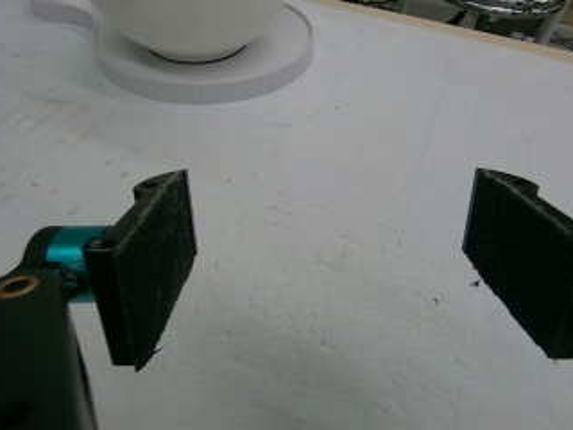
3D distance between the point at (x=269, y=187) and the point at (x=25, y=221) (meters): 0.120
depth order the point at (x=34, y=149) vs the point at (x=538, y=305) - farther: point at (x=34, y=149)
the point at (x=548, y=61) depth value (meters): 0.322
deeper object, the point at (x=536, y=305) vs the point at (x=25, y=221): point at (x=25, y=221)
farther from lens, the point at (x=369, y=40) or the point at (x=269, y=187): point at (x=369, y=40)
